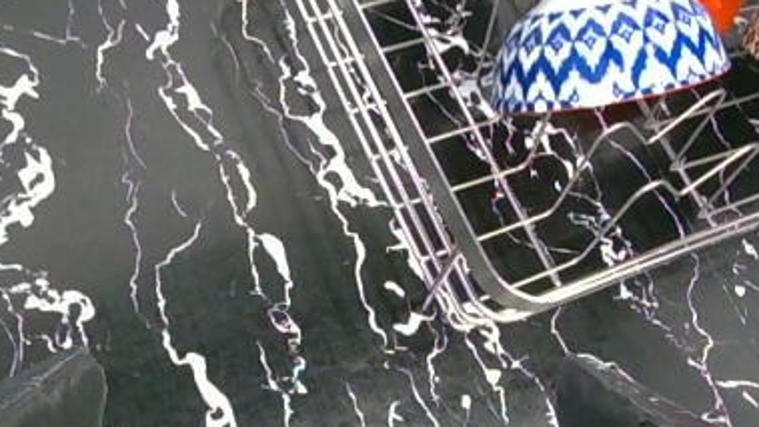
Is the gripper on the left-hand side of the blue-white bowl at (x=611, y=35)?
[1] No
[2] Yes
2
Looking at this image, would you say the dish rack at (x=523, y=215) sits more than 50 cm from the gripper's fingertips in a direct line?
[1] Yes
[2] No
2
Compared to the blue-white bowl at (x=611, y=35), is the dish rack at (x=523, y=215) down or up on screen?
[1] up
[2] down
2
